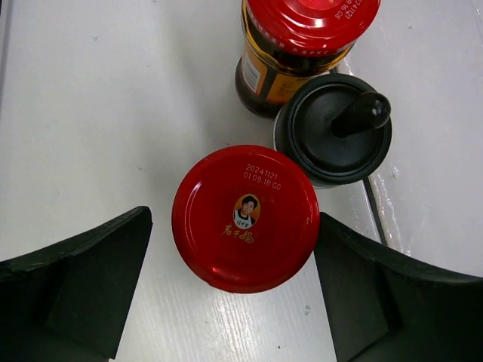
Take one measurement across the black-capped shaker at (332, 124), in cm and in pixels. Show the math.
True size ~ 6.0 cm
Opposite edges: (297, 91), (376, 167)
Size in pixels = sqrt((376 - 297)**2 + (167 - 91)**2) = 110 px
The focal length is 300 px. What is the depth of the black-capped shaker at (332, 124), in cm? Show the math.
Distance from the camera = focal length * true size / size in pixels = 300 * 6.0 / 110 = 16.4 cm
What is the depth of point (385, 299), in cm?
7.5
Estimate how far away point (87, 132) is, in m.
0.257
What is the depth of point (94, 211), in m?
0.254
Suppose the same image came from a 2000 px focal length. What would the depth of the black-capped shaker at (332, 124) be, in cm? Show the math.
Distance from the camera = focal length * true size / size in pixels = 2000 * 6.0 / 110 = 109.1 cm
